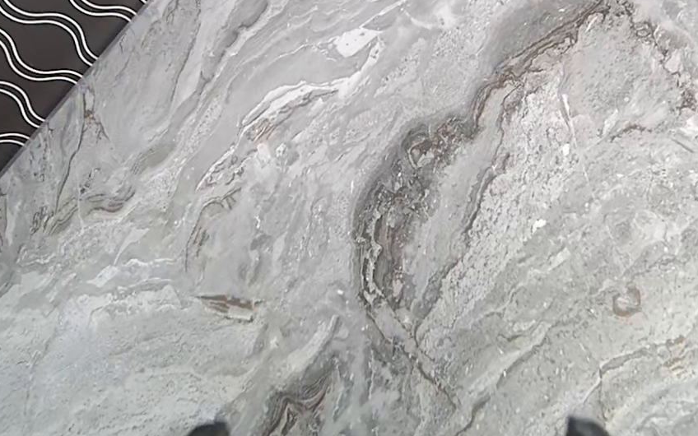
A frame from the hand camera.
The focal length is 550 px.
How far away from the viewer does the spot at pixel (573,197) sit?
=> 0.277 m.
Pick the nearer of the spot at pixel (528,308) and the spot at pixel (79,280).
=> The spot at pixel (528,308).
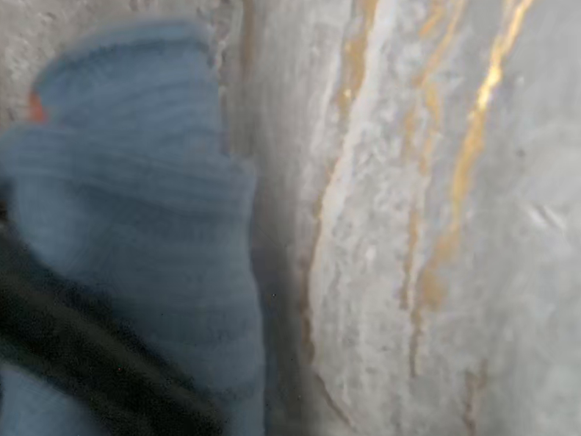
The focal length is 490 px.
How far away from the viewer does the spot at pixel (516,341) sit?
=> 0.088 m.
